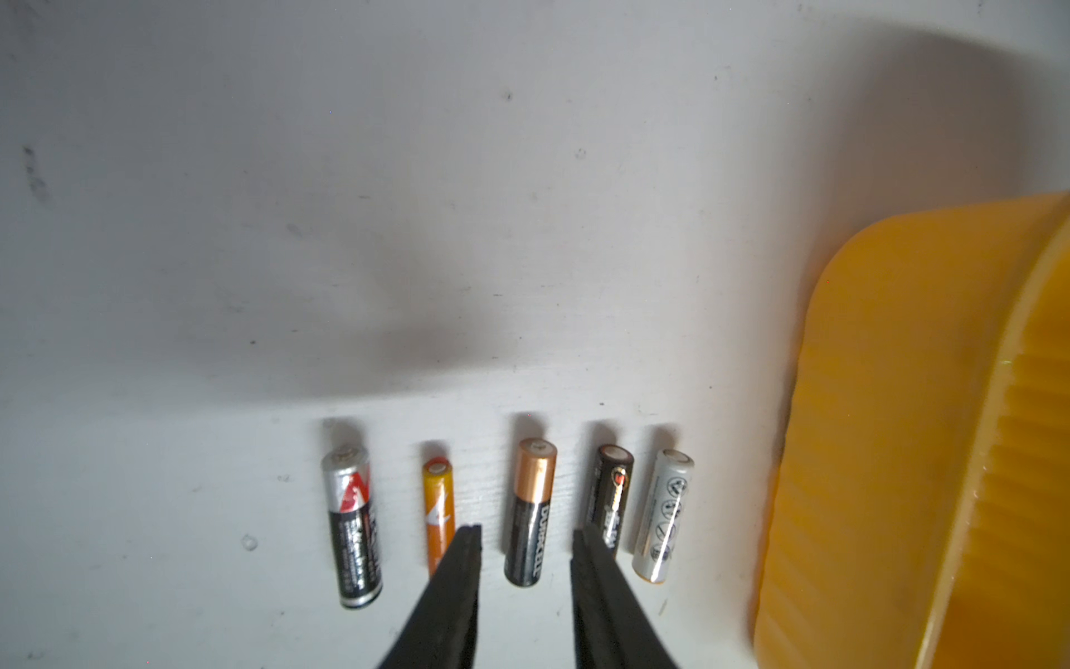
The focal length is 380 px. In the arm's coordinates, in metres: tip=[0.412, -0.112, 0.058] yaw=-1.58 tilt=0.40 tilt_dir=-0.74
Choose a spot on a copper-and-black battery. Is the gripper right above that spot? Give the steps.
Copper-and-black battery: at (533, 505)
Where the gripper would land: (497, 455)
Error right in the picture: about 0.009 m
Error up in the picture: about -0.012 m
Picture right, in the arm's axes = (cos(yaw), sin(yaw)) = (cos(-1.58), sin(-1.58)) = (-0.009, -1.000)
Picture up, in the arm's axes = (-sin(yaw), cos(yaw)) = (1.000, -0.009)
Move = error right * picture right + error up * picture up = 0.009 * (-0.009, -1.000) + (-0.012) * (1.000, -0.009) = (-0.012, -0.009) m
New position = tip + move = (0.412, -0.112) + (-0.012, -0.009) = (0.400, -0.121) m
Length of the move = sqrt((-0.012)^2 + (-0.009)^2) = 0.015 m
Lined up (within 0.02 m)? 0.015 < 0.02, so yes
